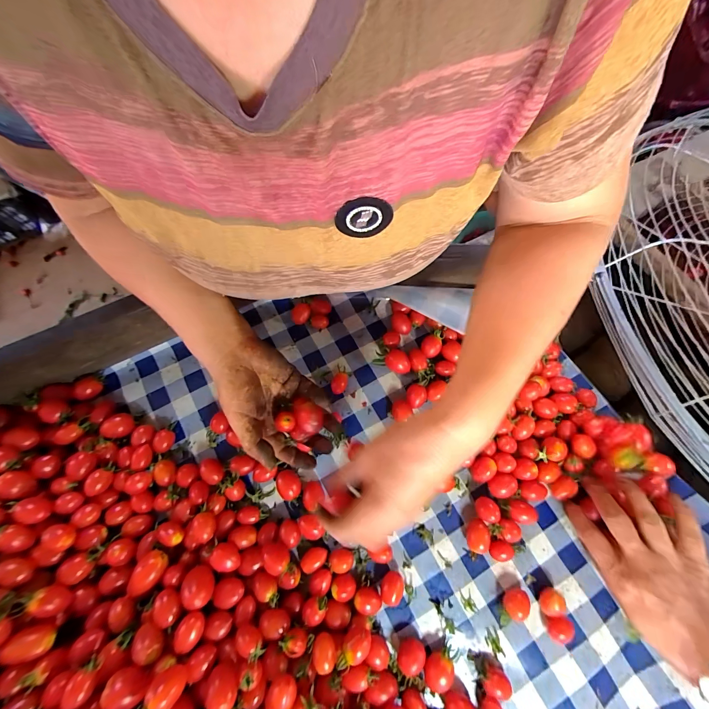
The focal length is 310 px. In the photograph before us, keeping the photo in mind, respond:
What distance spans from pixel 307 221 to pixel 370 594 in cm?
36.4

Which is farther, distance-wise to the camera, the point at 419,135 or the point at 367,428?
the point at 367,428

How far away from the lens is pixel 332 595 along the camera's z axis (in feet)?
1.059

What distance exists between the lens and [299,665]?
290 millimetres

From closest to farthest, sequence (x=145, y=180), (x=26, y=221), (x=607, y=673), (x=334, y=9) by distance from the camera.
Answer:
(x=334, y=9) < (x=145, y=180) < (x=607, y=673) < (x=26, y=221)

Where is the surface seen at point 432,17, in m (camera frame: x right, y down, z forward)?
(0.033, -0.142, 0.133)

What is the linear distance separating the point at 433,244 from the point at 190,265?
19.2cm

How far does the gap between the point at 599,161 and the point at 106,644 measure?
53.8 centimetres

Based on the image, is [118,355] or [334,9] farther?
[118,355]

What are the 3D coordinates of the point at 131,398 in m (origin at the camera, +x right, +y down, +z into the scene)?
(-0.281, 0.056, 0.397)

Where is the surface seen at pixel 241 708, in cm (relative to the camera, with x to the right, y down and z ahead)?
(-9.9, 30.8, 27.4)

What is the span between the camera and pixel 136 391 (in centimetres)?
40.1

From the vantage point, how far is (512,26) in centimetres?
13.0

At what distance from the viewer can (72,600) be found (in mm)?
307

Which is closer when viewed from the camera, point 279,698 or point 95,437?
point 279,698

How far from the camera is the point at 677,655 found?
0.838 ft

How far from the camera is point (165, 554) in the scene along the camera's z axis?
0.322 metres

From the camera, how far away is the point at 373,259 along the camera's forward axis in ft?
0.780

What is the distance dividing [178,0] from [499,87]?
149 mm

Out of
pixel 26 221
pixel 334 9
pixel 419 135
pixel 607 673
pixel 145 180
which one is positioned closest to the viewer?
pixel 334 9

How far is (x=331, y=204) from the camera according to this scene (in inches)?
7.93

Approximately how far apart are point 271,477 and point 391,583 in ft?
0.561

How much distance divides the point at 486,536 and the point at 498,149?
359 millimetres
